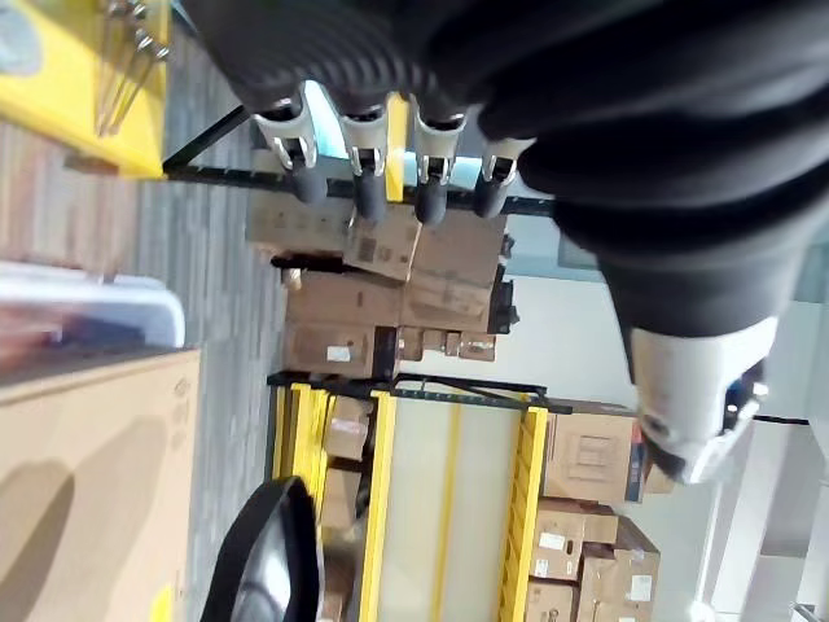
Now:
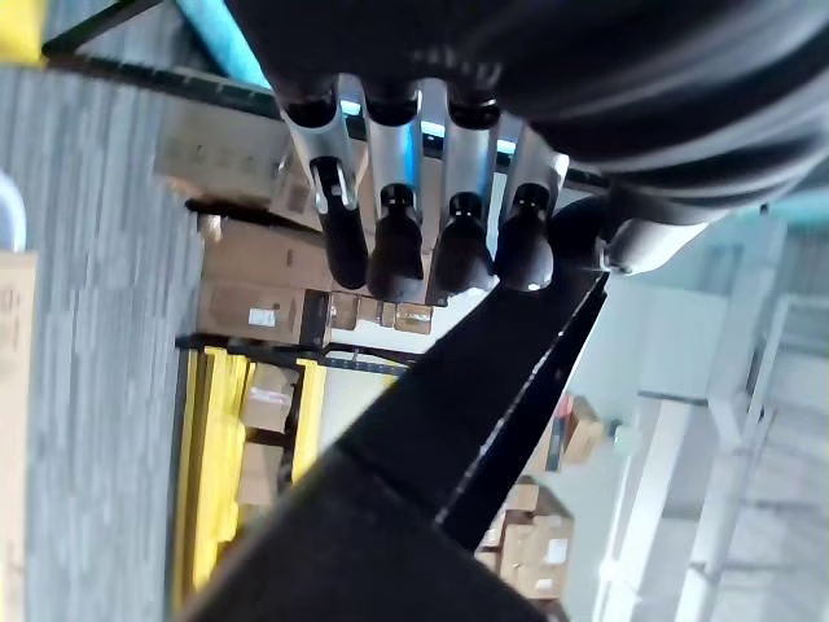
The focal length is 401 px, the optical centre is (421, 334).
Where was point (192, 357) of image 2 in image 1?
[280, 392]
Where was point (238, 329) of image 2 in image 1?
[318, 365]
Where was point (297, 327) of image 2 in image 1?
[369, 360]
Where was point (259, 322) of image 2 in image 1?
[336, 358]
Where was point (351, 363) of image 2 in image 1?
[420, 393]
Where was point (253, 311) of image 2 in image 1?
[330, 349]
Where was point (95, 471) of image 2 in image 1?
[205, 498]
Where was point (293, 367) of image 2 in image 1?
[368, 399]
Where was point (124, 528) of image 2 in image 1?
hidden
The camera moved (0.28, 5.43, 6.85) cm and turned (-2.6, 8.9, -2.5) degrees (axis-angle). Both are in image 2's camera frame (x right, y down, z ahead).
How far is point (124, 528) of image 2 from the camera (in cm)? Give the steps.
Same point in image 1: hidden, so can't triangulate
Depth by eye ≈ 129.7 cm
